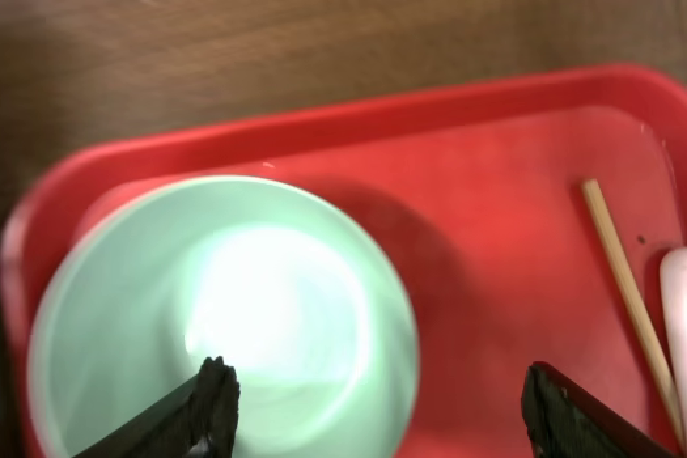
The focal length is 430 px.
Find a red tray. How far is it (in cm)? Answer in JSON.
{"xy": [486, 196], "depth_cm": 18.9}
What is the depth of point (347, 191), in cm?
18.6
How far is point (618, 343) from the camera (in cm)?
18.9
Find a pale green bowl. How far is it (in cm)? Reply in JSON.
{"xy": [225, 329], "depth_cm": 17.7}
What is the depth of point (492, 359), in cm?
18.6
